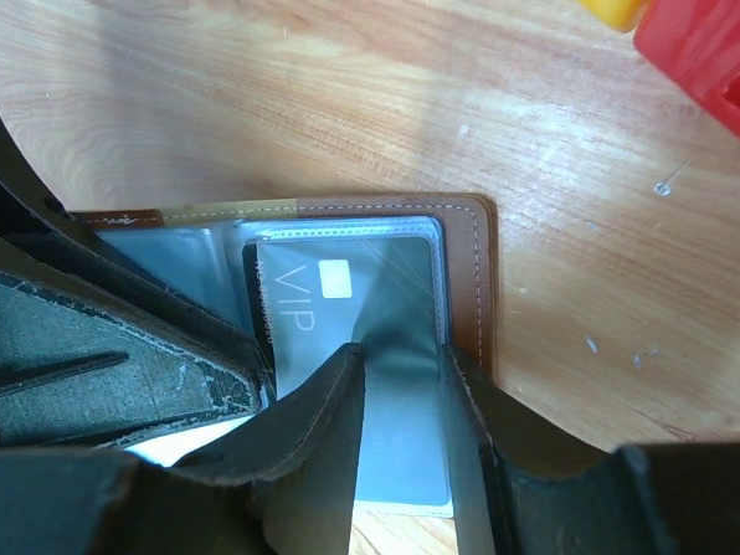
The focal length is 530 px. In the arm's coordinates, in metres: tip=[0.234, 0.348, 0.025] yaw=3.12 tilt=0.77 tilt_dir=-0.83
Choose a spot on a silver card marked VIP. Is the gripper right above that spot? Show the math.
Silver card marked VIP: at (351, 292)
Going straight down, the gripper lands at: (392, 354)
Gap right in the picture ~ -0.010 m
Gap up in the picture ~ 0.018 m
Picture right, in the arm's axes = (cos(yaw), sin(yaw)) = (cos(3.12), sin(3.12)) = (-1.000, 0.022)
Picture up, in the arm's axes = (-sin(yaw), cos(yaw)) = (-0.022, -1.000)
Move = gap right * picture right + gap up * picture up = -0.010 * (-1.000, 0.022) + 0.018 * (-0.022, -1.000) = (0.010, -0.018) m
Target = tip + move = (0.234, 0.348) + (0.010, -0.018) = (0.244, 0.330) m
Distance to move = sqrt(0.010**2 + (-0.018)**2) = 0.021 m
Lined up (within 0.02 m)? 0.021 >= 0.02, so no
